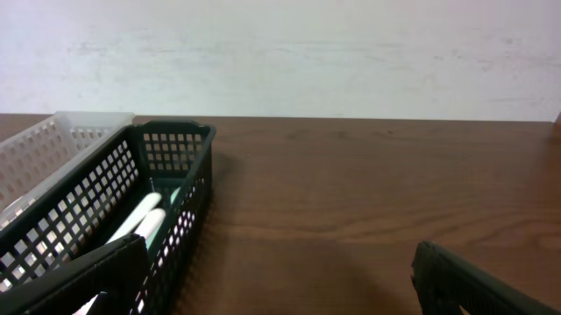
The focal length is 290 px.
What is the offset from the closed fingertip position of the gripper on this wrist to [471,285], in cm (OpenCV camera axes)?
(4.7, -0.3, -2.6)

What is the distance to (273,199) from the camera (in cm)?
38.3

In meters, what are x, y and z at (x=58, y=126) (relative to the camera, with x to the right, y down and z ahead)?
(-0.309, -0.042, 0.396)

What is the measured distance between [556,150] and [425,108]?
0.22 m

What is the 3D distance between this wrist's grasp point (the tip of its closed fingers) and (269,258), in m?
0.22

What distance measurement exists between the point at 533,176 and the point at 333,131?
318 mm

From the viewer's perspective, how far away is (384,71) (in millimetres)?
548

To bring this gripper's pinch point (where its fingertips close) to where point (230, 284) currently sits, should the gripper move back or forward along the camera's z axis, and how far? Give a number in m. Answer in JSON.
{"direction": "forward", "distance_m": 0.178}

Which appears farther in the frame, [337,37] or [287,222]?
[337,37]

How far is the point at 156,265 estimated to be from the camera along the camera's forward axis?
214 mm

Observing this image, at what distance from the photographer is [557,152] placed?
1.592 feet

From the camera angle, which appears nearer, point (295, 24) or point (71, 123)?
point (71, 123)

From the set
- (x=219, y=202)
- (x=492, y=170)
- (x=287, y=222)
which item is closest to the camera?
(x=287, y=222)

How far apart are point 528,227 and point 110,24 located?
716mm

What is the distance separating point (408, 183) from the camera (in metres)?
0.41

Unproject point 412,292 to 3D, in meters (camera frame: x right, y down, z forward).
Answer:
(0.126, 0.128, 0.265)

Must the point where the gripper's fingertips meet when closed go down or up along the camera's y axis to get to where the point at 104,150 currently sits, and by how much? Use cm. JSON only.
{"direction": "up", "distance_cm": 4.1}

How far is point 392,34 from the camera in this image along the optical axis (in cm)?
51.1

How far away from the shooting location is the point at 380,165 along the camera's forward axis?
1.486ft

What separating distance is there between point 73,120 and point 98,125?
0.124 ft

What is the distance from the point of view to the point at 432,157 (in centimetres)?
47.6

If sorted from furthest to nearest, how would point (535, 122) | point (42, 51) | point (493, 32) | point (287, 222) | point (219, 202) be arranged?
point (535, 122) → point (42, 51) → point (493, 32) → point (219, 202) → point (287, 222)

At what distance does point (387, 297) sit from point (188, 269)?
0.643 ft

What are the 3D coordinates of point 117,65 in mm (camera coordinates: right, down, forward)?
(-318, -182, 562)

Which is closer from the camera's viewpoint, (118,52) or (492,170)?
(492,170)

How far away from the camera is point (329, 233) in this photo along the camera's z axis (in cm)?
33.1

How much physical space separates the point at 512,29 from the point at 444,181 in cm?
32.4
